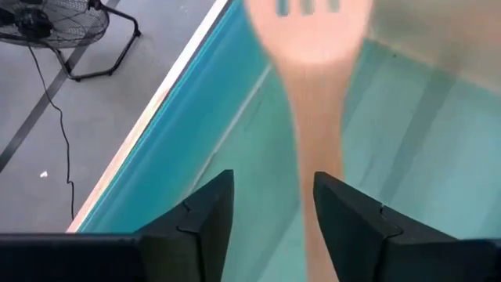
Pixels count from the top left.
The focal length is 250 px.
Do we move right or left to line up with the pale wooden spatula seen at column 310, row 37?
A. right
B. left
A. right
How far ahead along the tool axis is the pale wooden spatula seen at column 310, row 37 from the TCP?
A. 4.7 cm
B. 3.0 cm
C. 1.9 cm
B. 3.0 cm
